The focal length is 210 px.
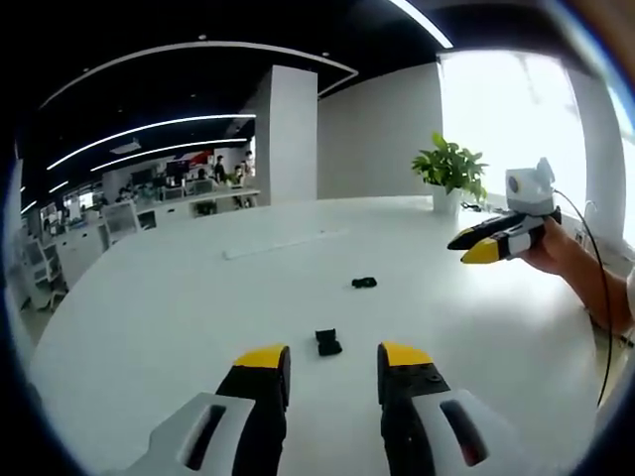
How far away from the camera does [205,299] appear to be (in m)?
0.239

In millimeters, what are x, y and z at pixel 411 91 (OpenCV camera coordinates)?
(1018, -1839, 1829)

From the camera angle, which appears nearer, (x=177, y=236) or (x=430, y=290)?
(x=430, y=290)

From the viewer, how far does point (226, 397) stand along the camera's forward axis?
5.3 centimetres

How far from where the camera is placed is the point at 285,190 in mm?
2465

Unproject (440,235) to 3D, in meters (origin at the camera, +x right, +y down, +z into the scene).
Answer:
(0.301, -0.029, 0.493)

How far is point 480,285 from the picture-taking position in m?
0.258

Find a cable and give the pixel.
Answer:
(603, 290)

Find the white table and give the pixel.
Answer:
(150, 317)

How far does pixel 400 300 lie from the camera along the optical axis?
242mm

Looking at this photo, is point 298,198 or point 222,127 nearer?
point 298,198

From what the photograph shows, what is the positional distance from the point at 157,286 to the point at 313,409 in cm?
30.7

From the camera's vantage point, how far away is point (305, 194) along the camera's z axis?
2611 mm

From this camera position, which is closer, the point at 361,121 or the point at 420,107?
the point at 420,107

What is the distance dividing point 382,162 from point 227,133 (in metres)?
4.202

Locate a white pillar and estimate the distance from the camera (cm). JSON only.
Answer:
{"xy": [287, 140], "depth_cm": 223.1}

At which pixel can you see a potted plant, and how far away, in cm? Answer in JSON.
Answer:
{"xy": [452, 174], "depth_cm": 69.9}

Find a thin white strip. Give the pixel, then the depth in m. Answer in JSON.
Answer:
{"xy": [283, 243], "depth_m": 0.443}

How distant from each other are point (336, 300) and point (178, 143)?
226.69 inches

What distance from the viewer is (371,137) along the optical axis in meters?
2.446

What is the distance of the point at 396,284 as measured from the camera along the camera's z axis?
280 millimetres

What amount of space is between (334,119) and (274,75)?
1.256 metres
